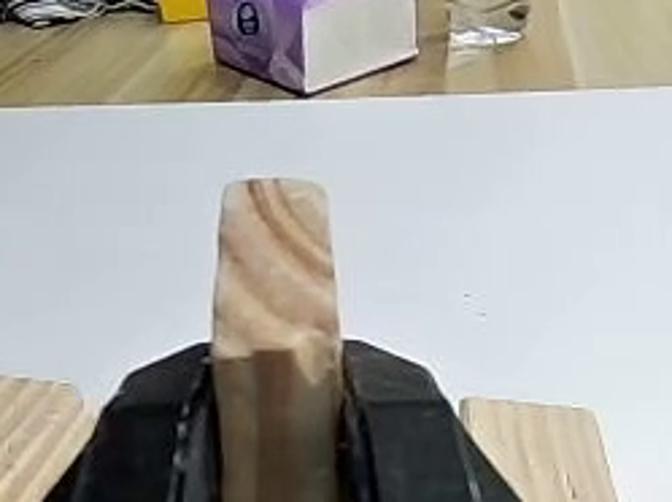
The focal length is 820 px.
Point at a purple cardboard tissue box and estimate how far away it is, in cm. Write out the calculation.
Pixel: (298, 28)
Opposite edges: (211, 35), (413, 1)
Span in the image = sqrt((413 - 211)**2 + (35 - 1)**2) = 205 px
True span ~ 13.4 cm
Distance = focal length * true span / span in the image = 820 * 13.4 / 205 = 53.6 cm
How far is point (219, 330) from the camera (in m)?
0.08
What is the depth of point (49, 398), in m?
0.24
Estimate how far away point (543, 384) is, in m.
0.24
